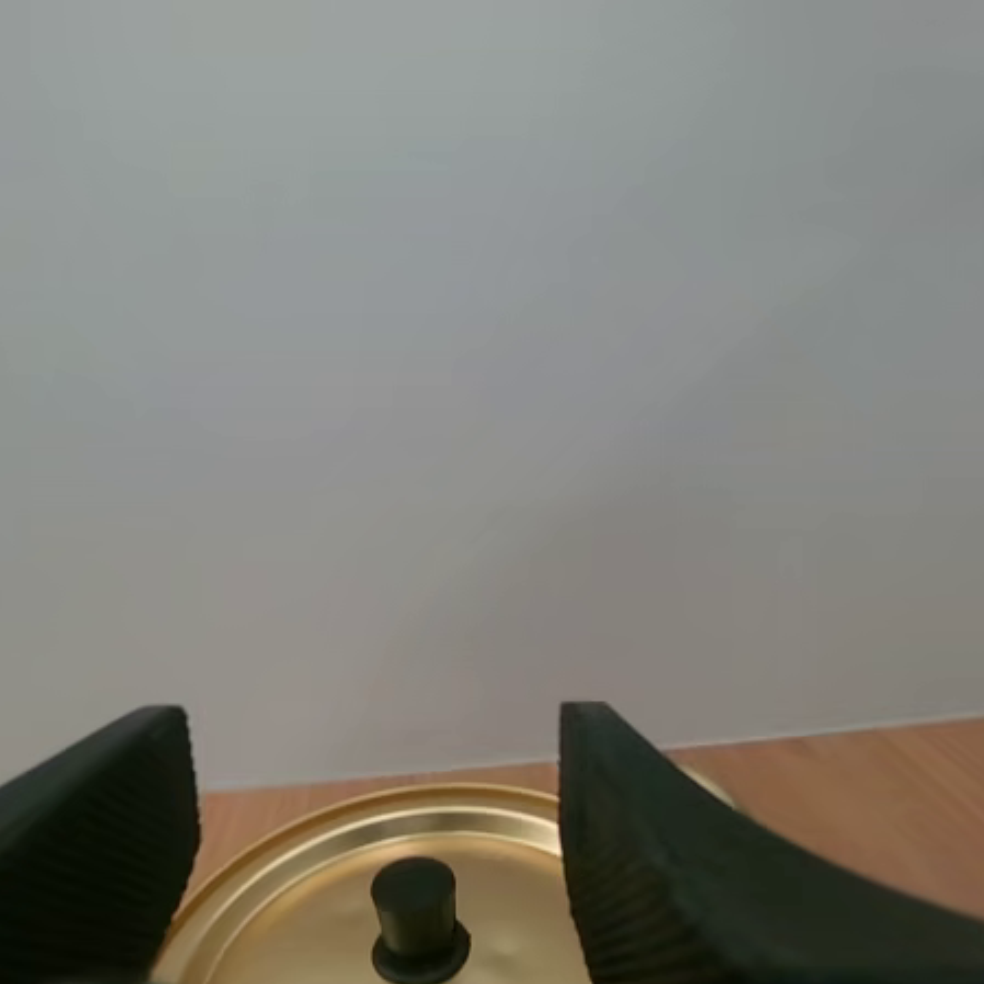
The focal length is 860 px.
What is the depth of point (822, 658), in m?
0.45
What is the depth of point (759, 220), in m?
0.38
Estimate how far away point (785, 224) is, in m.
0.38
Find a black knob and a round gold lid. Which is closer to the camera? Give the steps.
Black knob: at (424, 947), depth: about 22.9 cm
Round gold lid: at (268, 952), depth: about 25.2 cm
Depths: 22.9 < 25.2
Closer: black knob
